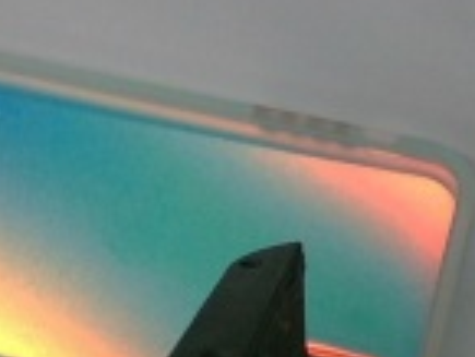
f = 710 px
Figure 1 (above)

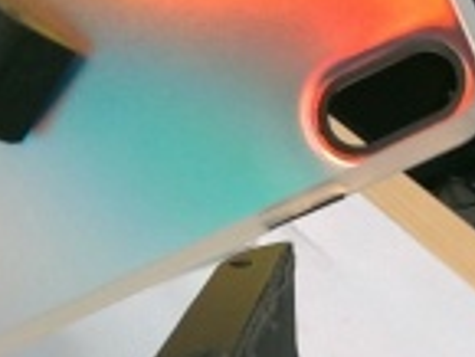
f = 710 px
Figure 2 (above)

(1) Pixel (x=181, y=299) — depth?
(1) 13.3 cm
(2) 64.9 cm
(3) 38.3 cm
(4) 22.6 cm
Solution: 3
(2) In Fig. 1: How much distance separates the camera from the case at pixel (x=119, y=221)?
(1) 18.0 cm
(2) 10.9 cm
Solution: 1
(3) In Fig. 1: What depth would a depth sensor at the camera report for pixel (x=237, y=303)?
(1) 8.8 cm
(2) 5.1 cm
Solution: 1
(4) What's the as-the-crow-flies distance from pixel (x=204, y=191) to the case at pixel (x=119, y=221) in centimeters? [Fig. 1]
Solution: 2.1 cm
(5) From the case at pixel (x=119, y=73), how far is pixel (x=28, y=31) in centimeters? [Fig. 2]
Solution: 1.7 cm
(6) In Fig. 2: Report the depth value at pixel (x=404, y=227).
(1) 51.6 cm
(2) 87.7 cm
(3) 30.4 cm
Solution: 1
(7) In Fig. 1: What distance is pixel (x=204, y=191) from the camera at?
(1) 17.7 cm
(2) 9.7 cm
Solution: 1
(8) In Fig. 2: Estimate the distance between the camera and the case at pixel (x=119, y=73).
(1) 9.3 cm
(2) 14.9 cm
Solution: 2
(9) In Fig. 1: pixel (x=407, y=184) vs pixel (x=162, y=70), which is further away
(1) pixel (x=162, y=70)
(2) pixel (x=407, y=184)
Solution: 1
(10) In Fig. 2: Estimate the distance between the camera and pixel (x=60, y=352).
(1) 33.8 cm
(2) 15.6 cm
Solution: 1
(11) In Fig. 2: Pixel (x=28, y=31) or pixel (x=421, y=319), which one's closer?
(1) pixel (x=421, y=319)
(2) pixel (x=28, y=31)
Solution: 2
